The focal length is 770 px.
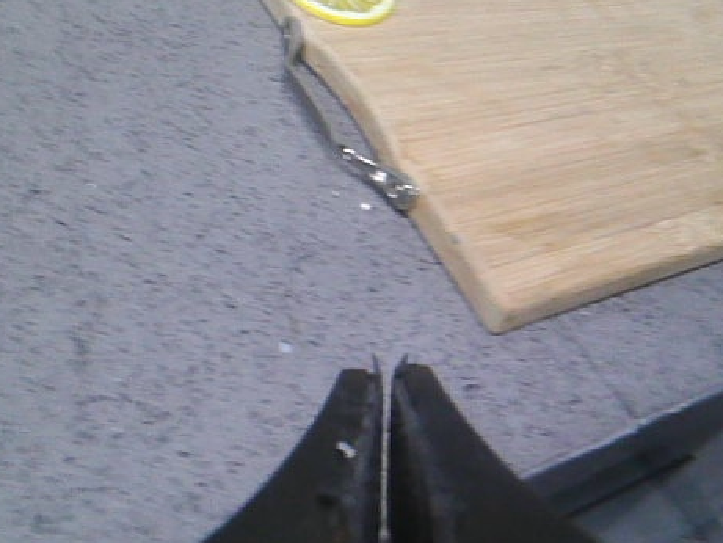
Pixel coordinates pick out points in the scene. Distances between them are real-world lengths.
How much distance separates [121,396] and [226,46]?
185mm

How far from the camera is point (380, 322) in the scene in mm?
271

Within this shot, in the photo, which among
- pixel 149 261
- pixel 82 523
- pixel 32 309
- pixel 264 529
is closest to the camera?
pixel 264 529

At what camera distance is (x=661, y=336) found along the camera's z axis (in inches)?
11.87

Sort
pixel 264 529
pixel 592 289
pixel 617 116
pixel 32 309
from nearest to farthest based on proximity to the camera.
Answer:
pixel 264 529 < pixel 32 309 < pixel 592 289 < pixel 617 116

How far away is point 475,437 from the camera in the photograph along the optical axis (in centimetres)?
9.8

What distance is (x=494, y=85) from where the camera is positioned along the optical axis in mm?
356

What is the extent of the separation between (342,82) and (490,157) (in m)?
0.07

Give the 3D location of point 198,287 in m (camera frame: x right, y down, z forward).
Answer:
(-0.055, 0.005, 0.263)

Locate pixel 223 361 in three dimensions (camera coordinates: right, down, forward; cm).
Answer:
(-4.4, 2.8, 24.7)

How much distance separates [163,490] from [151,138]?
14.3cm

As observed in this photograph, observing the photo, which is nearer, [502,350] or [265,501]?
[265,501]

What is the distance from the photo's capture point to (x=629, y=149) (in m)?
0.35

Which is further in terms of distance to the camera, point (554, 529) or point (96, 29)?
point (96, 29)

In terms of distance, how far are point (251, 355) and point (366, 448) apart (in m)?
0.16

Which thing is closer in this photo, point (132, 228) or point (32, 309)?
point (32, 309)

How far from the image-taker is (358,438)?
0.317 ft

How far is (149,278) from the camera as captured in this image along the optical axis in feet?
0.85

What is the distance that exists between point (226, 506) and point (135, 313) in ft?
0.23

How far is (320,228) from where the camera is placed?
293mm

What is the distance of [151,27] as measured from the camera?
346mm

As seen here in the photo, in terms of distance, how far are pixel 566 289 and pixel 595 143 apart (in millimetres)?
98

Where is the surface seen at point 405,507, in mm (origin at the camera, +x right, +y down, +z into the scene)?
(6, 31, 102)
